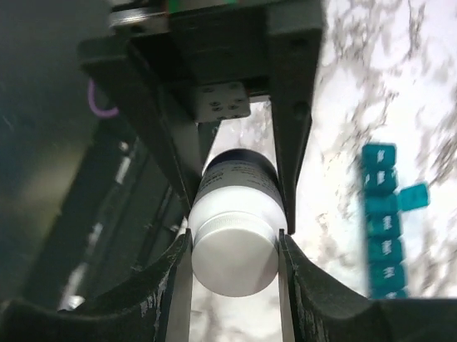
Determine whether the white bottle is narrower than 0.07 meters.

Yes.

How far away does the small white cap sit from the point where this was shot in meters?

0.142 meters.

